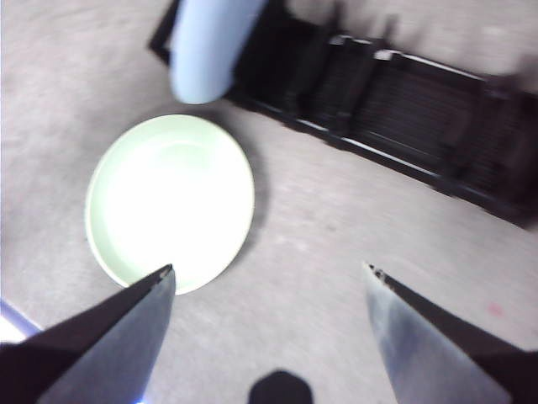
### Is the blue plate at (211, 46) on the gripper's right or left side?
Hmm, left.

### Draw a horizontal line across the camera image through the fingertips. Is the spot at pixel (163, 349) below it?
Yes.

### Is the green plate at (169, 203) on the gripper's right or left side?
Hmm, left.

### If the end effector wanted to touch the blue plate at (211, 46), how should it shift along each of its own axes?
Move the gripper 48 mm left, 77 mm up and 193 mm forward.

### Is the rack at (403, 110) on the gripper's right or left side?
Hmm, right.

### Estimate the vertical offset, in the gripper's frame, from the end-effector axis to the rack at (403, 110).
Moving 18 mm up aligns it.

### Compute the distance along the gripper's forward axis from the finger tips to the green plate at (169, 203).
294 mm along the approach axis.

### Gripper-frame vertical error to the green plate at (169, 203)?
It's 90 mm down.

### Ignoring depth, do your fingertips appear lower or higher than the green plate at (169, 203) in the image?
In the image, the fingertips appear lower than the green plate at (169, 203).

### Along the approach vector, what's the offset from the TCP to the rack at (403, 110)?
274 mm.

